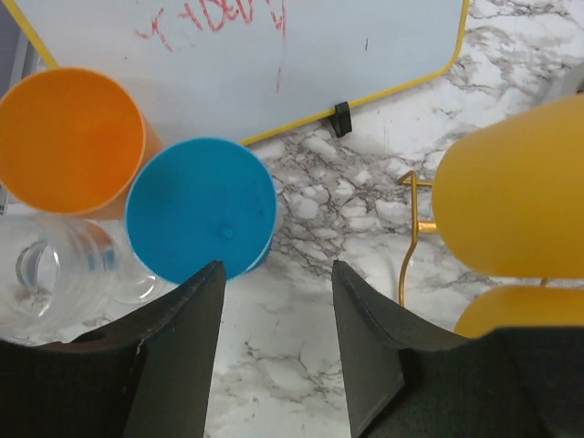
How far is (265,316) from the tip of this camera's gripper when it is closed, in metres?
0.215

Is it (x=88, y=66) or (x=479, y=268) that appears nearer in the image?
(x=479, y=268)

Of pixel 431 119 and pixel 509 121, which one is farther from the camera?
pixel 431 119

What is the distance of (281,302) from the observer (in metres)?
0.353

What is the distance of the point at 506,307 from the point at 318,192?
22.8 cm

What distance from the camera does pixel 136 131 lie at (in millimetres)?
257

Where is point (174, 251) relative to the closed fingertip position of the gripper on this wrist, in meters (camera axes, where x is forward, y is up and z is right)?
(0.069, 0.002, -0.067)

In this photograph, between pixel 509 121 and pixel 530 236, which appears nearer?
pixel 530 236

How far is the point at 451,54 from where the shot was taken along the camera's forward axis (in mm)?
355

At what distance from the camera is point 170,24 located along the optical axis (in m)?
0.256

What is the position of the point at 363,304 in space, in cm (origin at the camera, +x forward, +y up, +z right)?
(9.6, -2.2, 1.8)

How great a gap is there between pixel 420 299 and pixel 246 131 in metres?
0.240

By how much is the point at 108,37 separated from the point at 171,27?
44mm

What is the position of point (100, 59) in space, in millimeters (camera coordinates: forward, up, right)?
(256, 118, -140)

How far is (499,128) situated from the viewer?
0.530ft

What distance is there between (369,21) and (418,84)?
0.095m

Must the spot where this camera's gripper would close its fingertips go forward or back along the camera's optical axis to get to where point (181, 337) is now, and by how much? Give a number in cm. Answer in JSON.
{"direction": "back", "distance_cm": 6.0}

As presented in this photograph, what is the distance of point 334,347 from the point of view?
352 mm

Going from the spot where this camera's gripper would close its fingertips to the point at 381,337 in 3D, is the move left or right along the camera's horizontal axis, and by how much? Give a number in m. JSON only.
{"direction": "right", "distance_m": 0.024}

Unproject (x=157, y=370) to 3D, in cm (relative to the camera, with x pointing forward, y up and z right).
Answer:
(7.4, -3.1, -2.9)

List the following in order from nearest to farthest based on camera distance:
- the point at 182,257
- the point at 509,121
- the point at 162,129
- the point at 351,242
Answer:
1. the point at 509,121
2. the point at 182,257
3. the point at 162,129
4. the point at 351,242

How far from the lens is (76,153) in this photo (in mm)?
247

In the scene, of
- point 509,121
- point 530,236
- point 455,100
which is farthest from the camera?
point 455,100

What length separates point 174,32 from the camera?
26.0cm

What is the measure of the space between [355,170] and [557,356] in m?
0.351

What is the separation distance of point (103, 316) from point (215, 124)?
210 mm

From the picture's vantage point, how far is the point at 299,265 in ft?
1.177
